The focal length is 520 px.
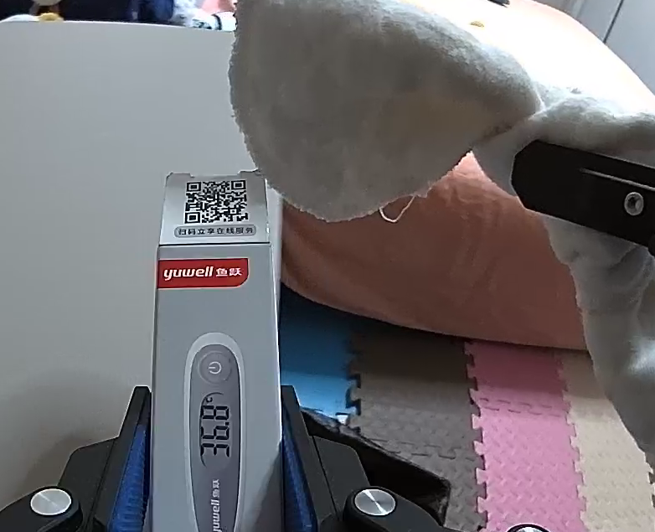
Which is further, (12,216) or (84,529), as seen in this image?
(12,216)

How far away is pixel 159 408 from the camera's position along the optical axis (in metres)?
0.095

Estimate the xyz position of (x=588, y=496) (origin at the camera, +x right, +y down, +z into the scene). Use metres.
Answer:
(0.640, 0.513, 1.016)

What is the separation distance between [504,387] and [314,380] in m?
0.465

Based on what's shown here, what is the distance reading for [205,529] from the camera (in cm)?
8.6

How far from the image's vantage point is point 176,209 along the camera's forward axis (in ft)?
0.381

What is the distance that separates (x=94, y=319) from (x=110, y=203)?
0.074 metres

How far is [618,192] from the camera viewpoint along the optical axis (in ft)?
0.345

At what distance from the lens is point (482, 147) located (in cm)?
13.9

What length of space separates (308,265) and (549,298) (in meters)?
0.557

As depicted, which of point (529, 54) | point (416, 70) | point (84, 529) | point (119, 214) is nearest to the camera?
point (84, 529)

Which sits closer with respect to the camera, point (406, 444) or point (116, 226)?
point (116, 226)

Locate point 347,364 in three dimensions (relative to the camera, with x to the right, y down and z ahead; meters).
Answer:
(0.045, 0.208, 1.100)

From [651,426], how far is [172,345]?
13.2 centimetres

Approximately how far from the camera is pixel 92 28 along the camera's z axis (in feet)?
1.241

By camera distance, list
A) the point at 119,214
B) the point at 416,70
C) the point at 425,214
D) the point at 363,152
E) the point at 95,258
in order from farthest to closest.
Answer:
the point at 425,214
the point at 119,214
the point at 95,258
the point at 363,152
the point at 416,70

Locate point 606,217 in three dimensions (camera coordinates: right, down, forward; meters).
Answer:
(0.067, -0.012, 0.110)

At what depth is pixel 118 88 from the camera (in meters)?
0.321

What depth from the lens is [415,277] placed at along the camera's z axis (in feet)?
3.366

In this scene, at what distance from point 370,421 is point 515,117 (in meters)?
0.964

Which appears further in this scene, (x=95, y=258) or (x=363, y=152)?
(x=95, y=258)

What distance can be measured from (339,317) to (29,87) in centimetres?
93.0

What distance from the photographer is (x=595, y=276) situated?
0.416 feet
